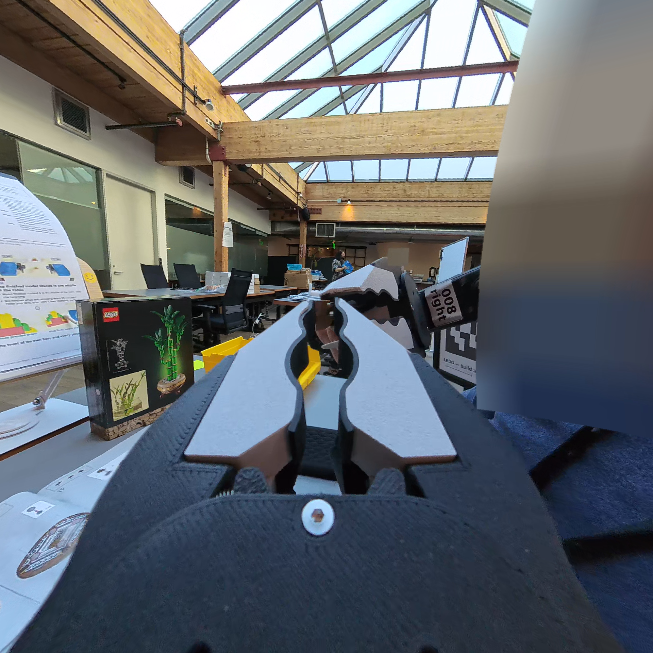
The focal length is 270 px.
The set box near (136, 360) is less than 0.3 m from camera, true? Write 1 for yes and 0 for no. 0
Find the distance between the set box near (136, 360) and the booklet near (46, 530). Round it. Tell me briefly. Close to 0.3 m.
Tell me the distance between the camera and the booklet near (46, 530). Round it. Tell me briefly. Around 0.3 m.
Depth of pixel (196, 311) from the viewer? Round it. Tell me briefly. Around 3.1 m.
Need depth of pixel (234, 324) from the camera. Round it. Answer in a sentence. Its depth is about 2.9 m.
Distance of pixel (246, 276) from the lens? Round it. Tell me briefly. Roughly 2.9 m.
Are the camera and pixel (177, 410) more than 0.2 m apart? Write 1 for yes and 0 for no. 0
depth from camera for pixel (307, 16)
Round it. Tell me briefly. Estimated at 4.2 m.
